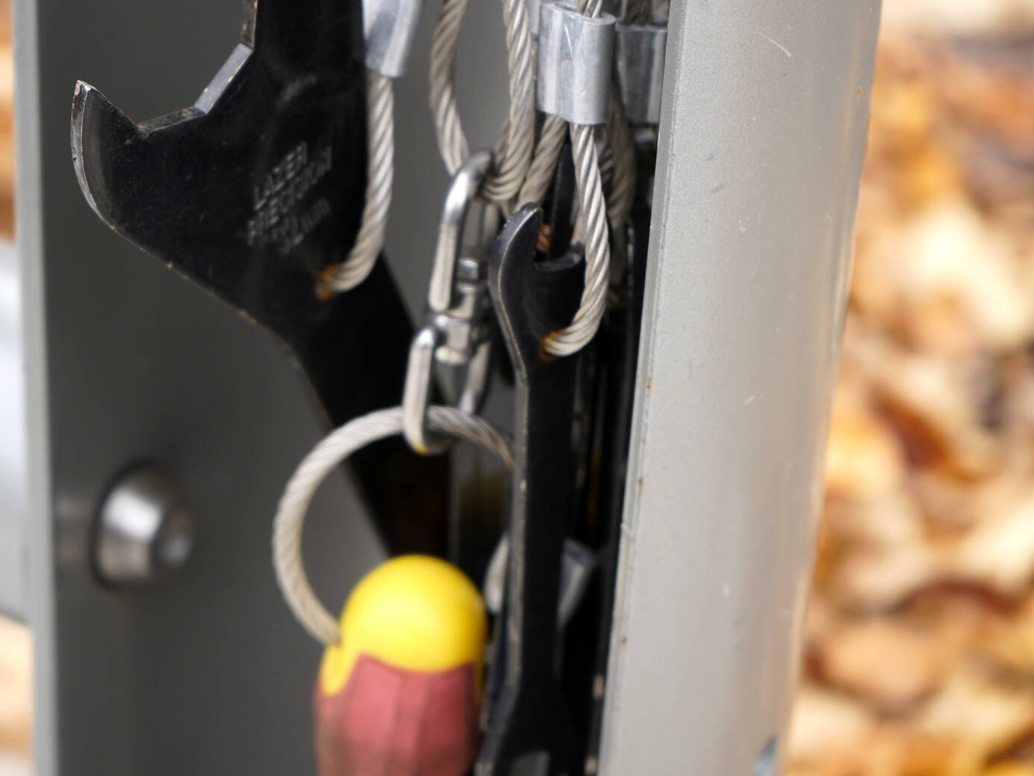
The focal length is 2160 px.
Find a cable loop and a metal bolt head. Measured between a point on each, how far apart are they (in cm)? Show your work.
Cable loop: at (330, 465), depth: about 37.3 cm
Metal bolt head: at (141, 529), depth: about 39.4 cm
Difference in the image plane: about 3.8 cm
Depth difference = 39.4 - 37.3 = 2.1 cm
Distance = sqrt(difference in the image plane^2 + depth difference^2) = sqrt(3.8^2 + 2.1^2) = 4.3 cm
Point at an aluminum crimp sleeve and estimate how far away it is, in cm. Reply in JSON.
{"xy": [389, 9], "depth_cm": 36.0}
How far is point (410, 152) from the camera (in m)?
0.42
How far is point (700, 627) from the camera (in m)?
0.34
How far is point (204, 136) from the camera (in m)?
0.34
